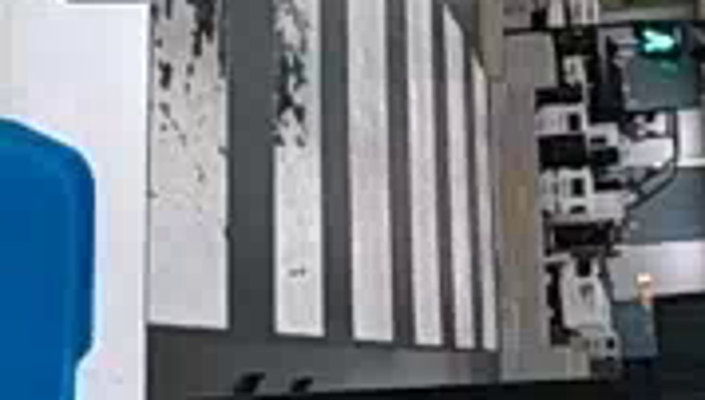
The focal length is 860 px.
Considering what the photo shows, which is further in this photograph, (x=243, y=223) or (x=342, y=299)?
(x=342, y=299)

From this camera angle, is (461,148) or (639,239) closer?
(461,148)

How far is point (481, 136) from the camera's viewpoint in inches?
259.12

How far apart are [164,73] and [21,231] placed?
1.814m

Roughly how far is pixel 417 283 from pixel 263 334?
6.266ft

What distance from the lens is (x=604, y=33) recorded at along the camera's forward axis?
739.9 centimetres

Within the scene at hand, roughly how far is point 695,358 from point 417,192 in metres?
3.136

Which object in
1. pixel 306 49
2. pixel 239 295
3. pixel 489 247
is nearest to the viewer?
pixel 239 295

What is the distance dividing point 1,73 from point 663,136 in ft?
23.902

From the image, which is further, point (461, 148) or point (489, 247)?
point (489, 247)

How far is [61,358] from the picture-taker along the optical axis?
51.8 centimetres

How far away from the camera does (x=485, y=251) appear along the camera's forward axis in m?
6.442

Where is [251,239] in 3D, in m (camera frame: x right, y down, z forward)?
(-0.289, 0.122, 2.674)

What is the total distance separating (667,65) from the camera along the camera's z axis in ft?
23.691

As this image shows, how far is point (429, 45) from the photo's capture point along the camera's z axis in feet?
17.186

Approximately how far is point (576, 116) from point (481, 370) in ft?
9.074

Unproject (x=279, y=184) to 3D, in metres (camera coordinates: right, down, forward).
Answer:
(-0.225, -0.049, 2.905)

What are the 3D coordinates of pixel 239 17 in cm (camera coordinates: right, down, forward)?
(-32.7, -55.3, 274.4)

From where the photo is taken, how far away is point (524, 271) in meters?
7.219

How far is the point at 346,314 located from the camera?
3397 millimetres

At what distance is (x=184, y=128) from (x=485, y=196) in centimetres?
451.3

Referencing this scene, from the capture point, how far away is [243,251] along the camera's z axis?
103.48 inches

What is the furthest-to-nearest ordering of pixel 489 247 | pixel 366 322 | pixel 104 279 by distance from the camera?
1. pixel 489 247
2. pixel 366 322
3. pixel 104 279
